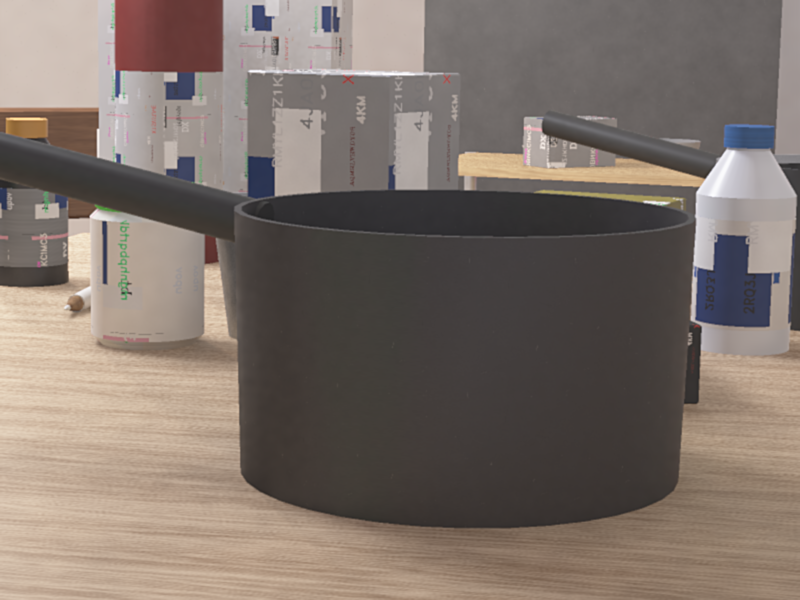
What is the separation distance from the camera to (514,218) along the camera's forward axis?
86.2cm

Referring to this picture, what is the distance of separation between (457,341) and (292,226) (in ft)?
0.27

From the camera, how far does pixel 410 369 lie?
0.68m

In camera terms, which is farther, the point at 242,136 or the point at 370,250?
the point at 242,136

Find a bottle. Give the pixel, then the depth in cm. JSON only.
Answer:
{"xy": [32, 225], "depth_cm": 129.0}

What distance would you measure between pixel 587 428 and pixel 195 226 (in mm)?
218

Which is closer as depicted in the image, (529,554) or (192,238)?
(529,554)

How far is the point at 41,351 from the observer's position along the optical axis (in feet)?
3.43

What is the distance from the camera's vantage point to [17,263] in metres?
1.29

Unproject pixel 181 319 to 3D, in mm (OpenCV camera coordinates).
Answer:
(-131, 12, 1056)

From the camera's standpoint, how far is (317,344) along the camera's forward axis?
698 mm

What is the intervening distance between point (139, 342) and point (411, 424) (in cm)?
39.7

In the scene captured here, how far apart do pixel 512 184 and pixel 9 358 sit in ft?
8.26

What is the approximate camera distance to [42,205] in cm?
129.1

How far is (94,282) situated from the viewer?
106.0cm

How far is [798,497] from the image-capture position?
746 millimetres

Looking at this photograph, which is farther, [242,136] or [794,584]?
[242,136]

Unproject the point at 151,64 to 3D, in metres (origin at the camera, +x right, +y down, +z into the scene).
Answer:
(-0.197, -0.187, 1.398)
